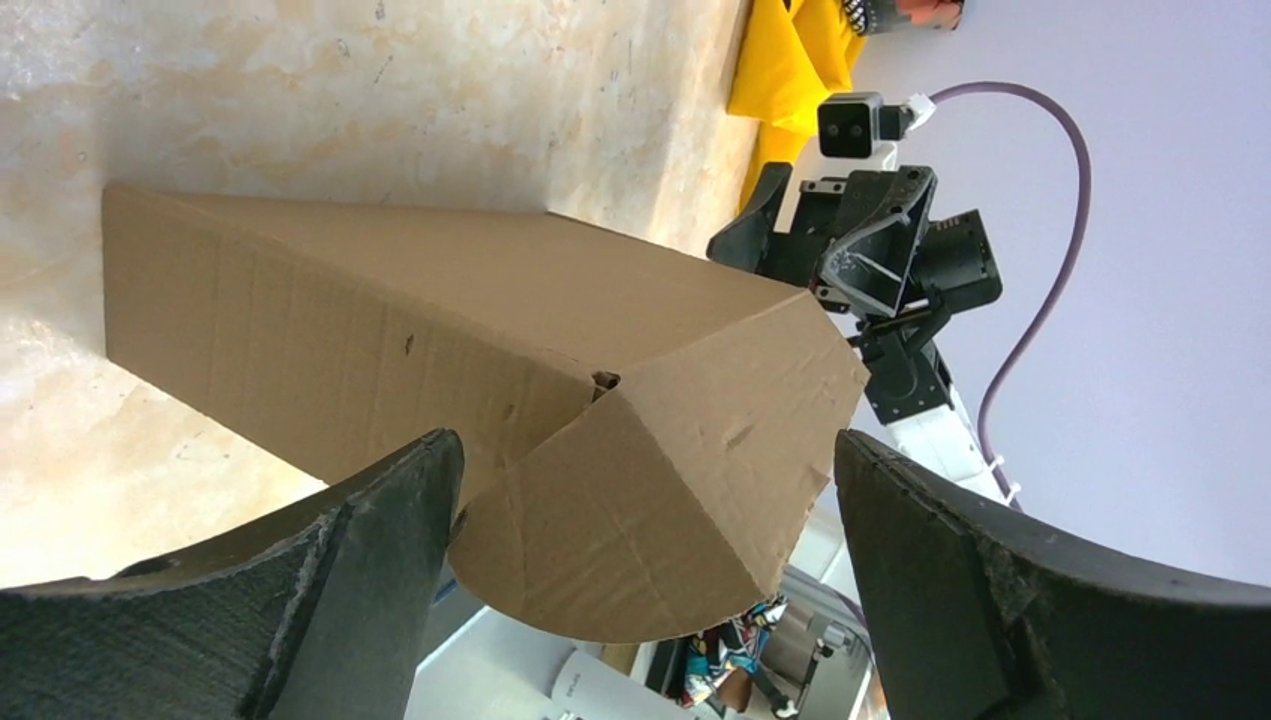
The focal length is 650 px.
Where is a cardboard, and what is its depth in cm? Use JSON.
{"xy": [642, 378], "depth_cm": 15.0}
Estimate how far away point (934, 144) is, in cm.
79.8
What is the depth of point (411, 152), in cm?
30.8
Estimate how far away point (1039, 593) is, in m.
0.07
